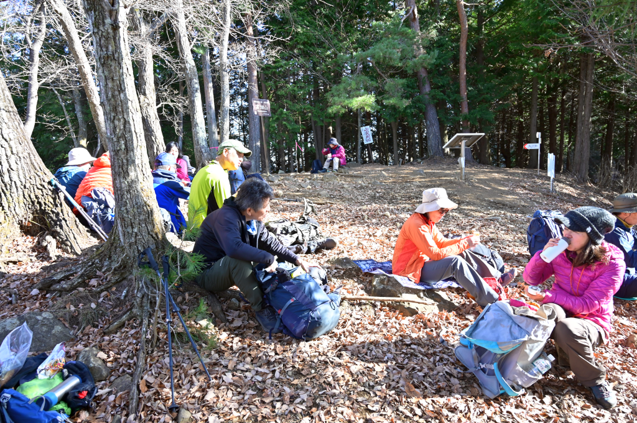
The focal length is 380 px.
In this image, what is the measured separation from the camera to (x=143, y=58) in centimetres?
903

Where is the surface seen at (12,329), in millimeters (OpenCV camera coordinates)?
(-2517, 973, 3115)

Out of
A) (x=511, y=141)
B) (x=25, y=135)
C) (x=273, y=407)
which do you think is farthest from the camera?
(x=511, y=141)

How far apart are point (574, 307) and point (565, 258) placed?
42 cm

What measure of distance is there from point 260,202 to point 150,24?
921cm

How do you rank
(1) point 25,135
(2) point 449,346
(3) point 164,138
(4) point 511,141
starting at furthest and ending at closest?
(4) point 511,141
(3) point 164,138
(1) point 25,135
(2) point 449,346

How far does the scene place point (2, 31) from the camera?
6.93m

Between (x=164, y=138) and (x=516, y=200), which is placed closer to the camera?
(x=516, y=200)

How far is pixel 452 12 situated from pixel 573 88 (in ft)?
25.1

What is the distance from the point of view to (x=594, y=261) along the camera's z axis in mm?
3088

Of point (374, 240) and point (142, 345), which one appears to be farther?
point (374, 240)

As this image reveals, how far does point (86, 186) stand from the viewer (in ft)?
17.7

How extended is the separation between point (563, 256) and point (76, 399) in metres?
3.89

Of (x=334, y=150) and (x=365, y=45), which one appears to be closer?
(x=334, y=150)

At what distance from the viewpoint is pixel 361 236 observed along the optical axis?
634cm

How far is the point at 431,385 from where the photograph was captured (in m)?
2.98

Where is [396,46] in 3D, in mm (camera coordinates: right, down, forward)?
(2853, -6047, 13828)

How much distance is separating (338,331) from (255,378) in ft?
3.09

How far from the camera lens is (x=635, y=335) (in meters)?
3.74

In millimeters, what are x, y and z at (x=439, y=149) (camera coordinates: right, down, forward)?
(5113, -2629, 15992)

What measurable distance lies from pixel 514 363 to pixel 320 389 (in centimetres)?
148

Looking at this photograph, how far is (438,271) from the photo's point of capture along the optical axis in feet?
13.4

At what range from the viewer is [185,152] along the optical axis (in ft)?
66.5
